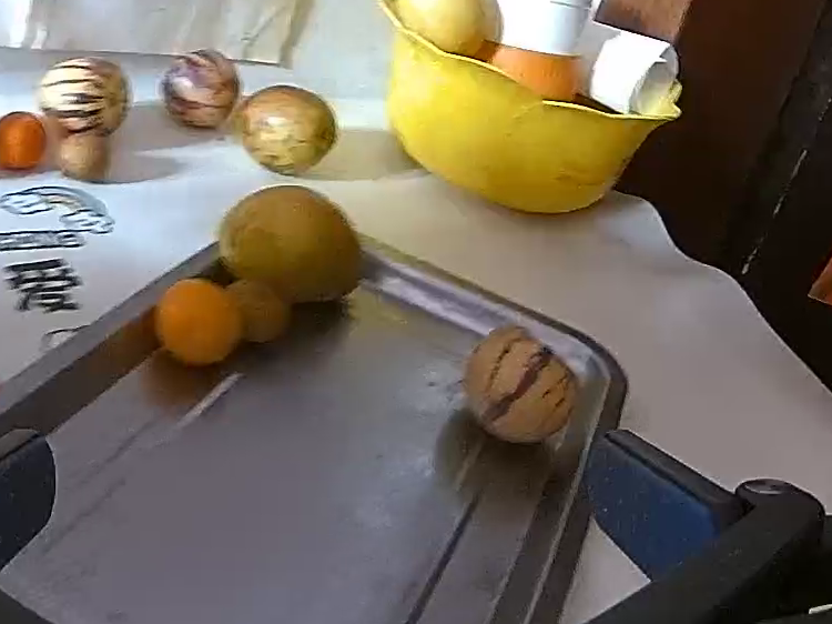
### Quick one: is the large yellow-green fruit located at (284,237) under 120 mm wide?
yes

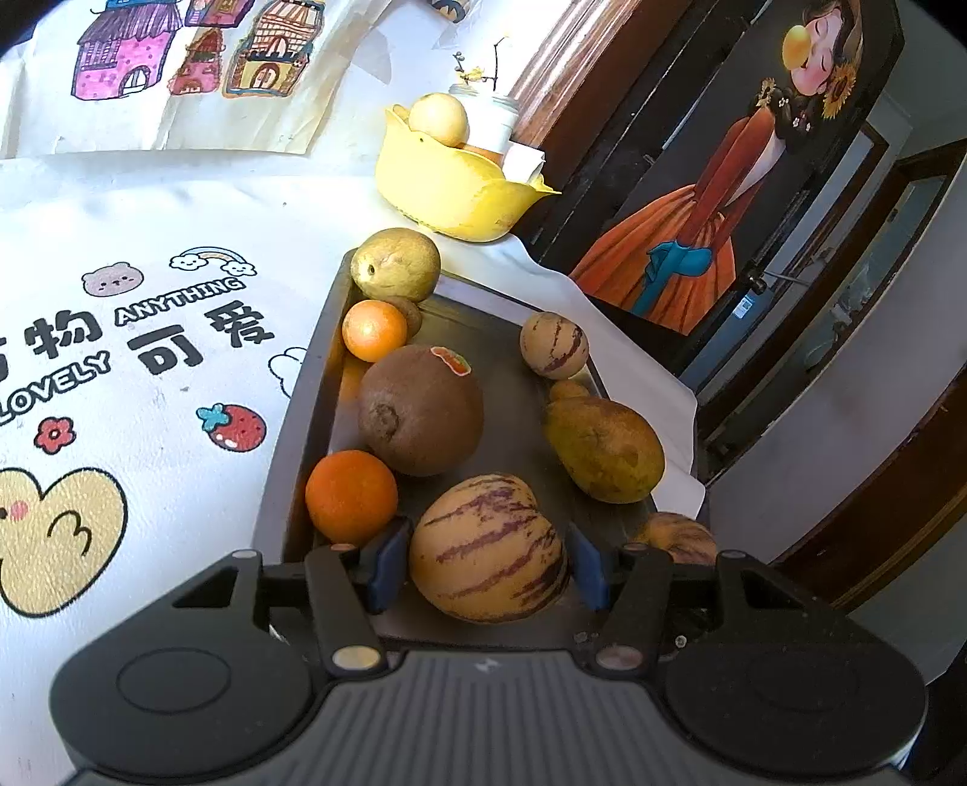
### Quick one: is the brown round fruit located at (485,555) under 20 mm wide?
no

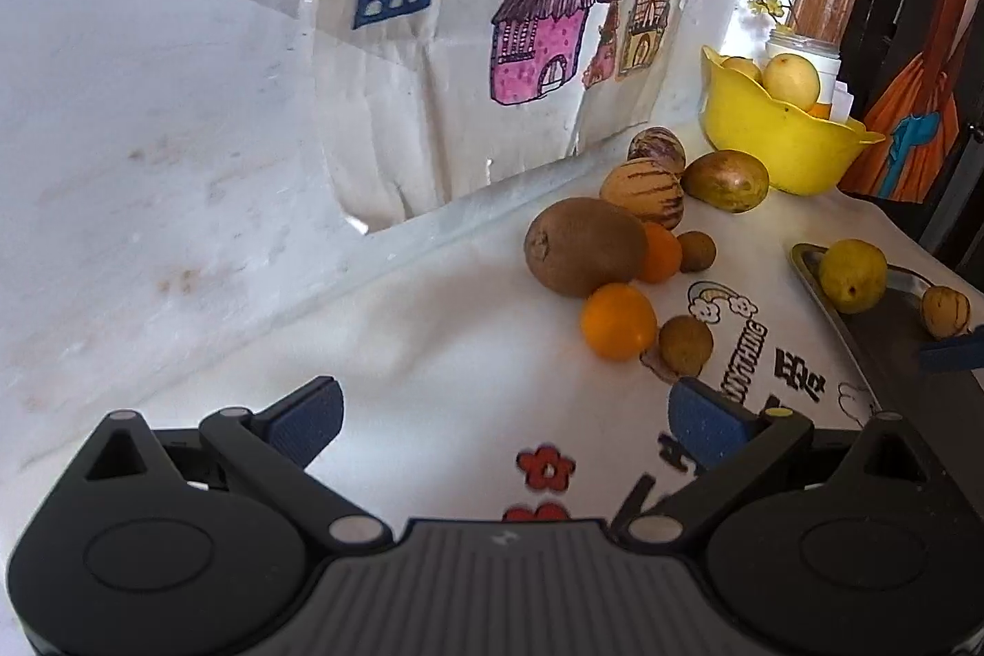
### Quick one: is the orange located at (617,316) under 60 mm wide?
yes

